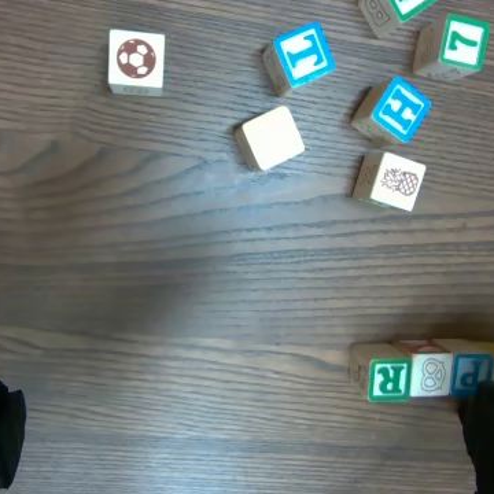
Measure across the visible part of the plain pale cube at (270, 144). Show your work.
Real size: about 3.1 cm
Edges: (257, 116), (280, 163)
Size in pixels = sqrt((280 - 257)^2 + (163 - 116)^2) = 52 px
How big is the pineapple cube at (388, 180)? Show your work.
Real size: about 4.0 cm
Edges: (360, 171), (419, 191)
Size in pixels = sqrt((419 - 360)^2 + (191 - 171)^2) = 62 px
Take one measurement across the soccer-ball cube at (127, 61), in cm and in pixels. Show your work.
Real size: about 3.1 cm
Edges: (107, 61), (163, 63)
Size in pixels = sqrt((163 - 107)^2 + (63 - 61)^2) = 56 px
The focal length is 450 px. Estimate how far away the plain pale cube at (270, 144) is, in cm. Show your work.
Depth = focal length * real size / size in pixels = 450 * 3.1 / 52 = 26.8 cm
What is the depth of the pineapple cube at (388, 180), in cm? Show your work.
Depth = focal length * real size / size in pixels = 450 * 4.0 / 62 = 29.0 cm
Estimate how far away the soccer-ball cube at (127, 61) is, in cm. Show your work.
Depth = focal length * real size / size in pixels = 450 * 3.1 / 56 = 24.9 cm
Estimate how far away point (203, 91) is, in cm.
28.6
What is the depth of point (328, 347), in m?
0.321
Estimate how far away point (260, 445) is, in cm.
32.4
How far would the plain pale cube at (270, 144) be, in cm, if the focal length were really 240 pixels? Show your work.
Depth = focal length * real size / size in pixels = 240 * 3.1 / 52 = 14.3 cm
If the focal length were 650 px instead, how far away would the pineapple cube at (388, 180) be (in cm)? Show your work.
Depth = focal length * real size / size in pixels = 650 * 4.0 / 62 = 41.9 cm
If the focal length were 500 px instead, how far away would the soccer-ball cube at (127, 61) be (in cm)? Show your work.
Depth = focal length * real size / size in pixels = 500 * 3.1 / 56 = 27.7 cm
